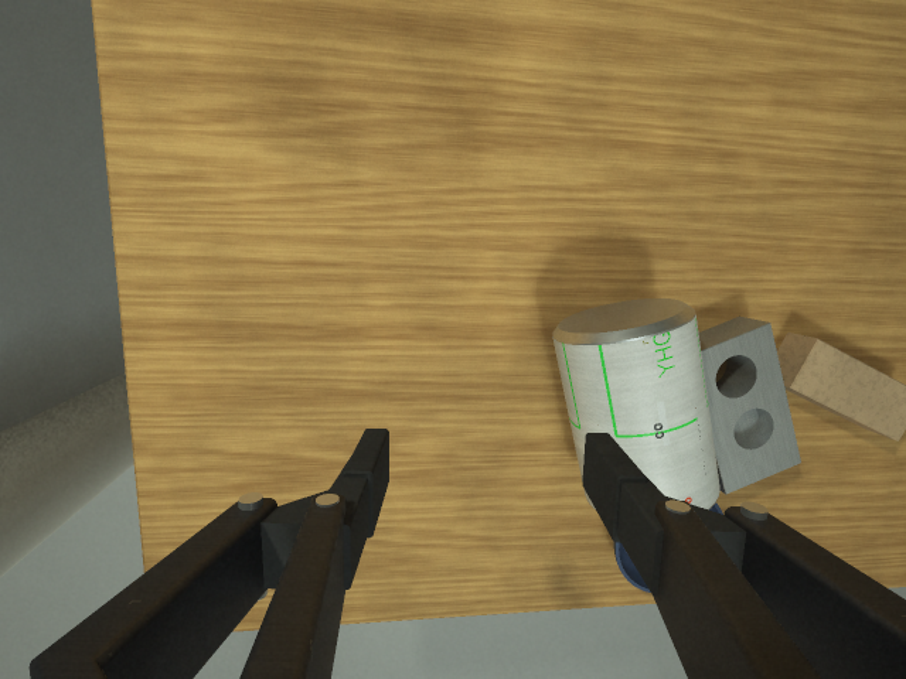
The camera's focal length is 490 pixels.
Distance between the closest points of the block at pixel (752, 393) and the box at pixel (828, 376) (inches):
0.2
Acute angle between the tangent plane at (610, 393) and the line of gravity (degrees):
50
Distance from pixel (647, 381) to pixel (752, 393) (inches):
4.3
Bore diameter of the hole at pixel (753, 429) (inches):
1.1
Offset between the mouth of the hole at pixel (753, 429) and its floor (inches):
0.5
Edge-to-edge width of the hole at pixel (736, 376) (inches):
1.1
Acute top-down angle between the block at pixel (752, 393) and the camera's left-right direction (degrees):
70
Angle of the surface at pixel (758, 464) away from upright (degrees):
90
